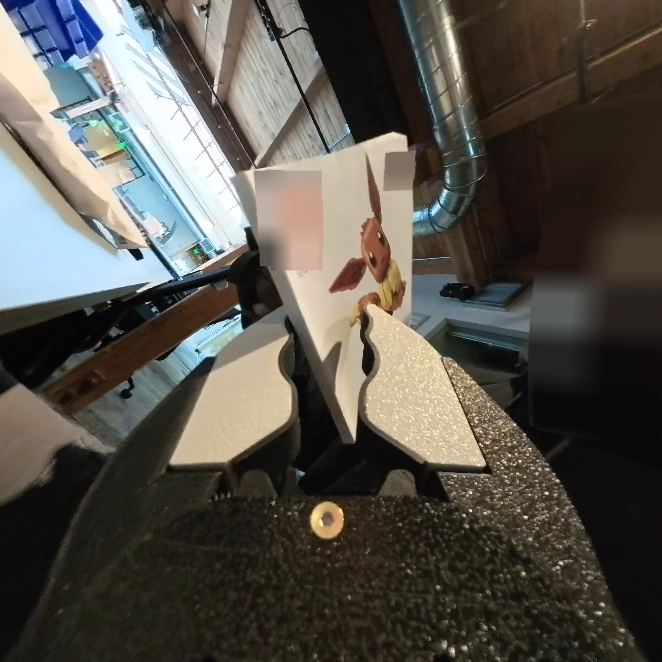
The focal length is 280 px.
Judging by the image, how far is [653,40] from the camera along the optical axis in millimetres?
1251

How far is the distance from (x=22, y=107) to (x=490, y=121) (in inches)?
98.76

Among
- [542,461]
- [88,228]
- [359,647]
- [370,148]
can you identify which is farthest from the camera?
[88,228]

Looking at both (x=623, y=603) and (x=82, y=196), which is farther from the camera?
(x=82, y=196)

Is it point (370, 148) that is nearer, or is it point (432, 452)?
point (432, 452)

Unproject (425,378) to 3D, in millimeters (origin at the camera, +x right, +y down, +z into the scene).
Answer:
(29, 14, 85)

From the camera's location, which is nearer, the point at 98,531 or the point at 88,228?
the point at 98,531

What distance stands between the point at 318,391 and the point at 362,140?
2289 mm

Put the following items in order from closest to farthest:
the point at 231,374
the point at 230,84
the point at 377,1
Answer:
the point at 231,374, the point at 377,1, the point at 230,84

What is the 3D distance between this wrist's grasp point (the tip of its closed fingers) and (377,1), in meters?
2.82

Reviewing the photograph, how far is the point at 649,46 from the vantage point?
49.97 inches

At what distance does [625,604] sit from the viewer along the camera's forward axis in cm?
16.1

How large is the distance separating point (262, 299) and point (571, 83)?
2.29 meters

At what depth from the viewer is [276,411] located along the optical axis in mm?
74

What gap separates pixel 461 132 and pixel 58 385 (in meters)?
2.62

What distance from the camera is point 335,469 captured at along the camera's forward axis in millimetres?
315

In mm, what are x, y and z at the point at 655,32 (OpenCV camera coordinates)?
(1465, -1348, 1254)

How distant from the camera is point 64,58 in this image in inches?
21.72

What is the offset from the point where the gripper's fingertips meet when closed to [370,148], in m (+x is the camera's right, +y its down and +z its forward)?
(0.021, -0.083, -0.001)

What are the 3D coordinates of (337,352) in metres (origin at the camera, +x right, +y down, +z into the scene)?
(0.003, 0.010, 0.131)

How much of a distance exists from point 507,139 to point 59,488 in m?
3.10

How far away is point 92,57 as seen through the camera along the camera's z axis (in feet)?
15.04

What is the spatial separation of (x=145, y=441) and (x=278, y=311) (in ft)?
0.22

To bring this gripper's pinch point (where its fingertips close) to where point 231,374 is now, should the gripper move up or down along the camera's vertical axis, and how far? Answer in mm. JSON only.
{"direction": "down", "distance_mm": 24}

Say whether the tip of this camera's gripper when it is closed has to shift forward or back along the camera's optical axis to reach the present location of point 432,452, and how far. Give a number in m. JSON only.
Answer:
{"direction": "back", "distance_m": 0.079}

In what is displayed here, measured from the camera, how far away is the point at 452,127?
68.31 inches

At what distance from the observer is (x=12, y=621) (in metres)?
0.14
